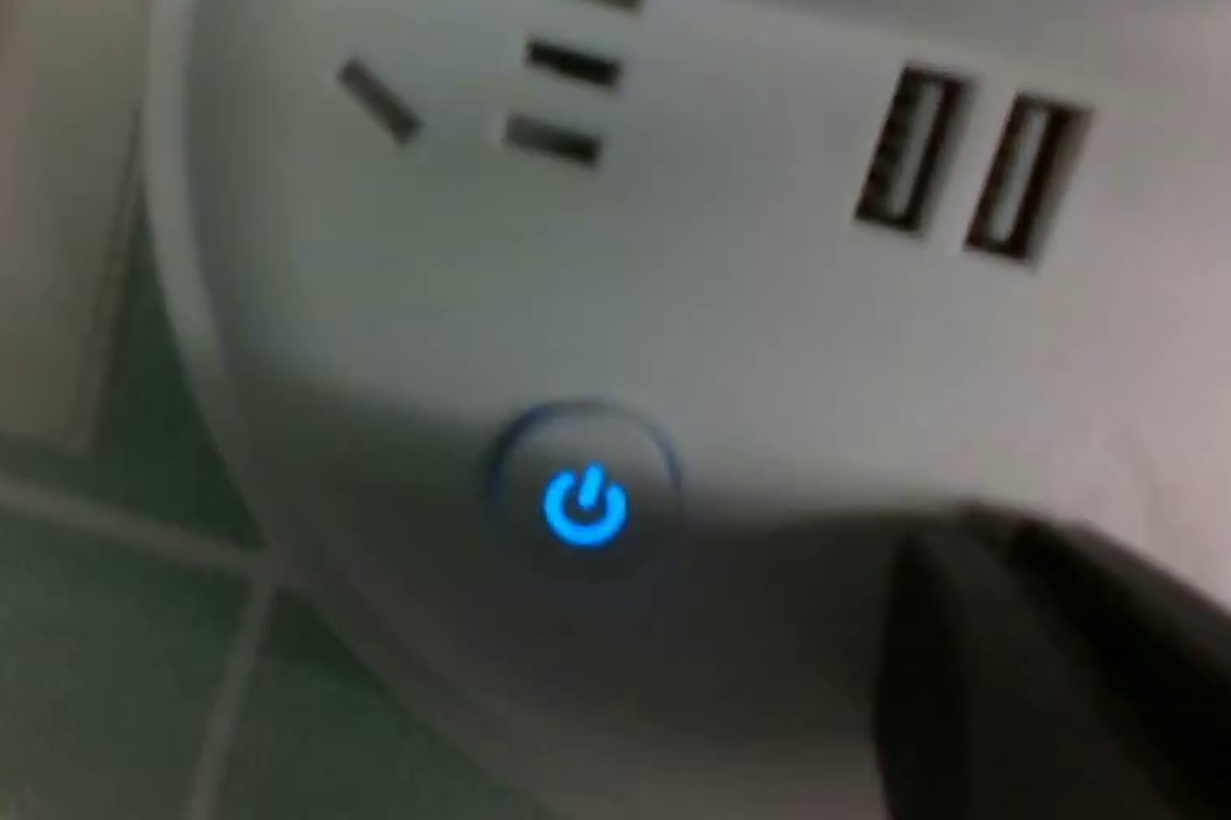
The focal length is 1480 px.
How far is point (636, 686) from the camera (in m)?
0.147
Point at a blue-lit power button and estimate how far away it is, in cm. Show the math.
Pixel: (585, 464)
Opposite edges: (489, 490), (678, 490)
Size in the image = 678 - 489 = 189 px
True size ≈ 1.8 cm
Depth = focal length * true size / size in the image = 1480 * 1.8 / 189 = 14.1 cm
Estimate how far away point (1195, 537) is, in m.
0.138
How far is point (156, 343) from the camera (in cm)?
15.6
